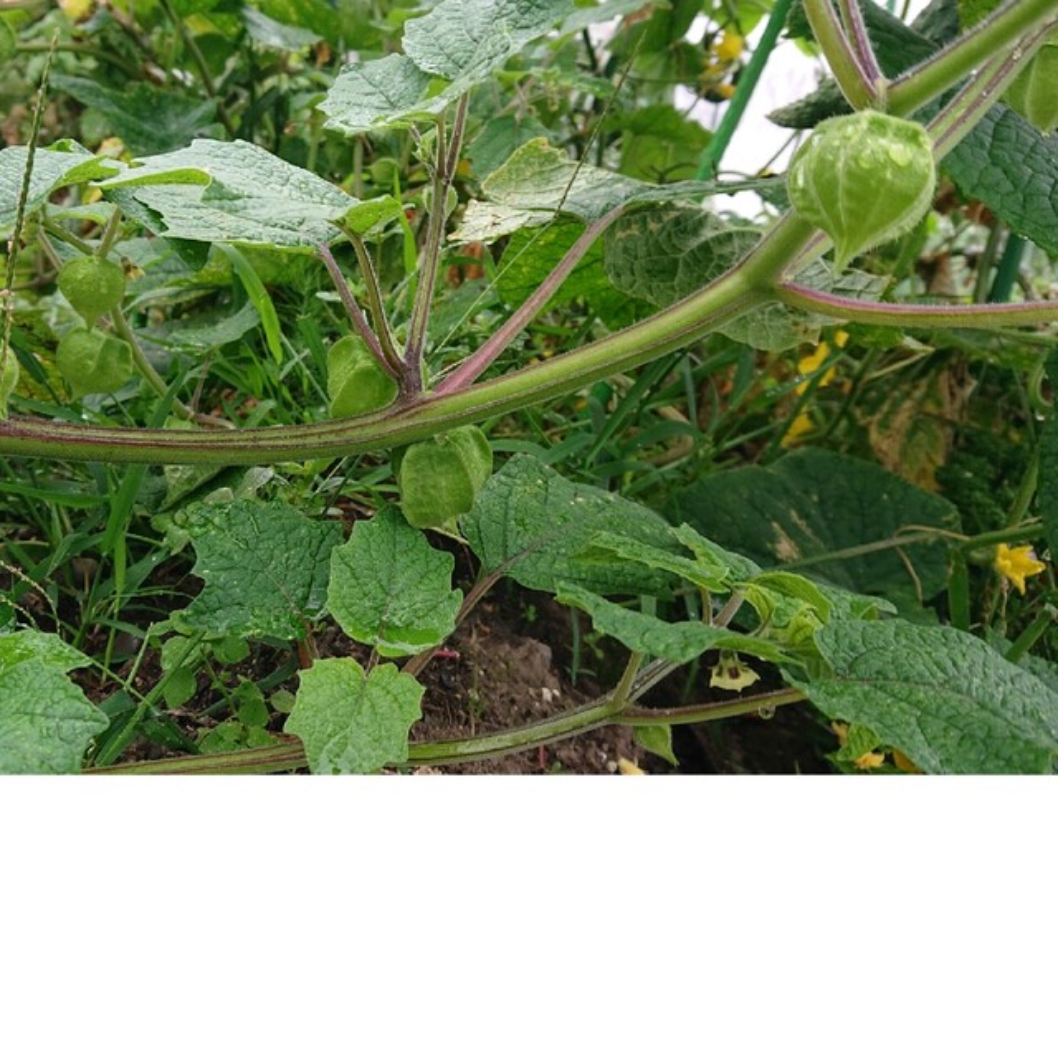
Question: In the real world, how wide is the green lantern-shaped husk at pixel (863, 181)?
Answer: 31 mm

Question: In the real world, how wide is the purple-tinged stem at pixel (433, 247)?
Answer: 4 mm

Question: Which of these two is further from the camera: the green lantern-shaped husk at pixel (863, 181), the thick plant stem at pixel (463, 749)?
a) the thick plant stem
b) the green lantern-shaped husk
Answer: a)

